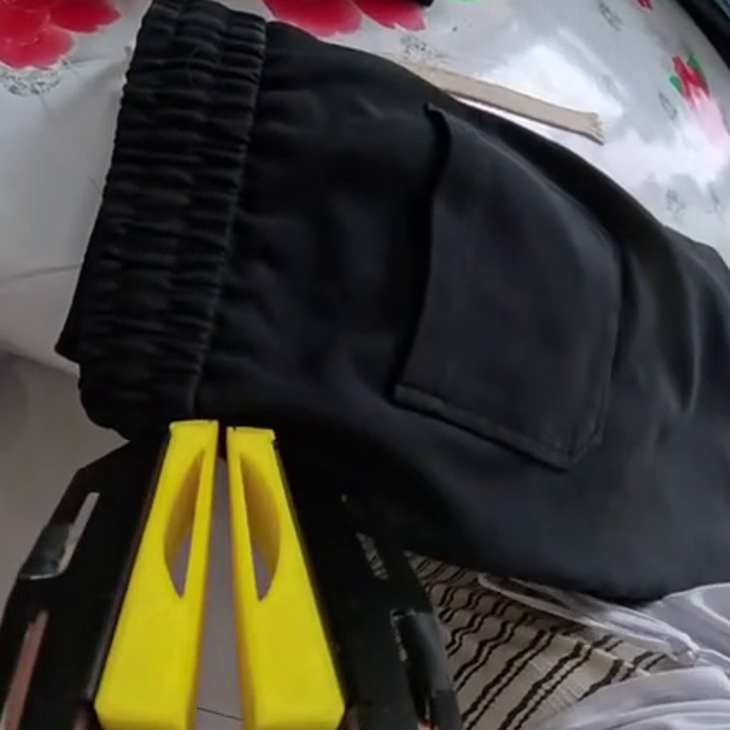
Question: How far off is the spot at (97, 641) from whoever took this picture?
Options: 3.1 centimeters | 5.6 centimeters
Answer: 5.6 centimeters

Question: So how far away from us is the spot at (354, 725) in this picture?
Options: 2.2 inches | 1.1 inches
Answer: 2.2 inches

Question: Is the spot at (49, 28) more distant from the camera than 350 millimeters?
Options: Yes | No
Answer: No

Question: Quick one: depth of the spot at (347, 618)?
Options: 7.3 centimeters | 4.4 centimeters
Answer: 7.3 centimeters

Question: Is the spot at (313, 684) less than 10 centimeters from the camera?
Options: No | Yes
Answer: Yes

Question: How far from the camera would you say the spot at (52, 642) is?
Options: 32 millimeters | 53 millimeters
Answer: 53 millimeters

